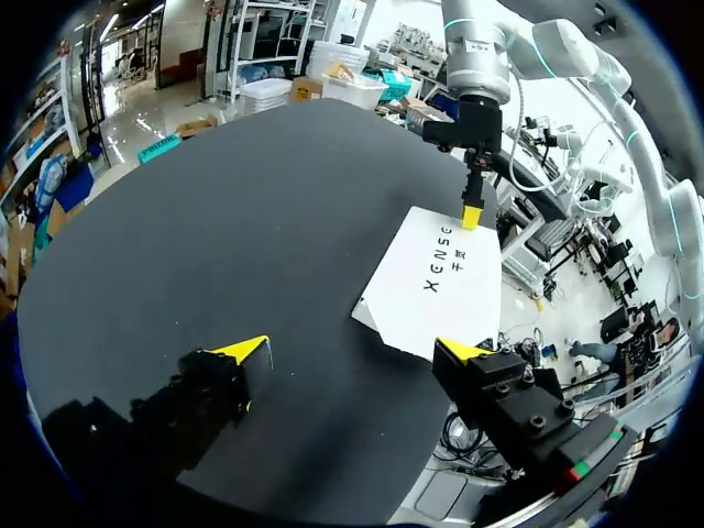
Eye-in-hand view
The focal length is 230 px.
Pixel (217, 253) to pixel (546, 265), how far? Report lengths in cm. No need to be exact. 203 cm.
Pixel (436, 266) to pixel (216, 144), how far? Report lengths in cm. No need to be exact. 48 cm.
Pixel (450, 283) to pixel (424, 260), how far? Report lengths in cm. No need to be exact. 4 cm.
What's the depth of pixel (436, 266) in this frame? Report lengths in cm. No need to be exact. 27 cm.
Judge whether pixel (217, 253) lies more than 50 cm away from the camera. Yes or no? No.
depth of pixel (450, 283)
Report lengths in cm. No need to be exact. 25 cm.
